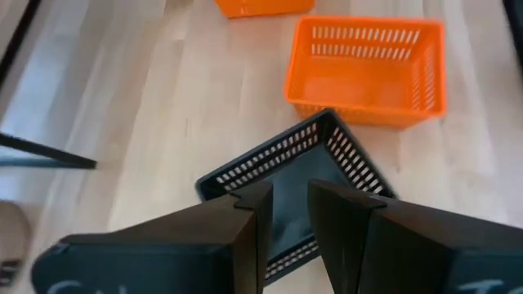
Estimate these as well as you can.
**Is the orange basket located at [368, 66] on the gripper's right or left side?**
right

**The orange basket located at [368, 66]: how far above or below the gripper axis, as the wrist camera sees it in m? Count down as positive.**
-0.040

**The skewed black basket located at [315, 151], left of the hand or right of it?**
right

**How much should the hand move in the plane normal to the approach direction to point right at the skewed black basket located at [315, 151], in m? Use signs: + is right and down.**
(0.048, 0.051)

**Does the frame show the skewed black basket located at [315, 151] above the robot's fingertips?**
yes

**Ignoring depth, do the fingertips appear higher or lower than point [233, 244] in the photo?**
higher

